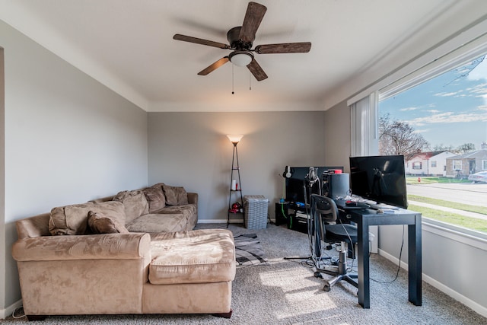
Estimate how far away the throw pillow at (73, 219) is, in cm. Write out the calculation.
Opposite edges: (48, 219), (88, 219)
Physical span ≈ 34.3 cm
Apparent span = 88 − 48 = 40 px
Focal length ≈ 210 px
Distance from the camera = focal length × physical span / apparent span = 210 × 34.3 / 40 = 180.1 cm
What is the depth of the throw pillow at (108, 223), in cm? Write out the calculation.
Opposite edges: (87, 222), (125, 221)
Physical span ≈ 32.7 cm
Apparent span = √((125 − 87)² + (222 − 221)²) = 38 px
Distance from the camera = focal length × physical span / apparent span = 210 × 32.7 / 38 = 180.7 cm
